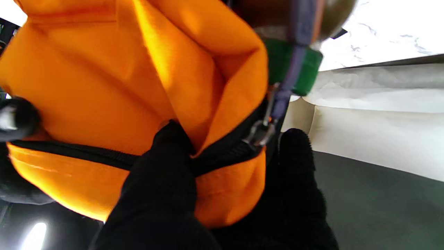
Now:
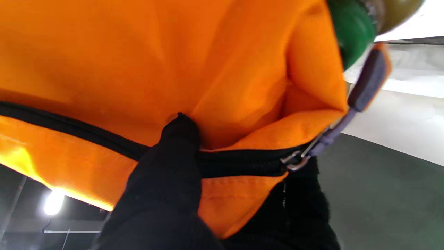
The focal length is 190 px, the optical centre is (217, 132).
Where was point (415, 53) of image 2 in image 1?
[363, 75]
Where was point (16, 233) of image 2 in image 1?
out of view
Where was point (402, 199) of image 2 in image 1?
[380, 209]
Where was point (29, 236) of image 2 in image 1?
out of view
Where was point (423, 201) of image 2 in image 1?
[399, 208]
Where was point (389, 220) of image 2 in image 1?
[372, 232]
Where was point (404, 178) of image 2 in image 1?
[377, 188]
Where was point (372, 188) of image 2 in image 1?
[352, 201]
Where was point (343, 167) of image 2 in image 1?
[322, 185]
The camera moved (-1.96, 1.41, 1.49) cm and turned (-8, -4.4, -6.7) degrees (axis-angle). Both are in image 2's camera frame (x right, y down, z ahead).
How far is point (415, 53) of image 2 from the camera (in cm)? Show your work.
Same point in image 1: (363, 75)
Lens distortion: too large to triangulate
Estimated depth ≈ 45.0 cm
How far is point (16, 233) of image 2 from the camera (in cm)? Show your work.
Same point in image 1: out of view, so can't triangulate
Estimated depth ≈ 238.3 cm
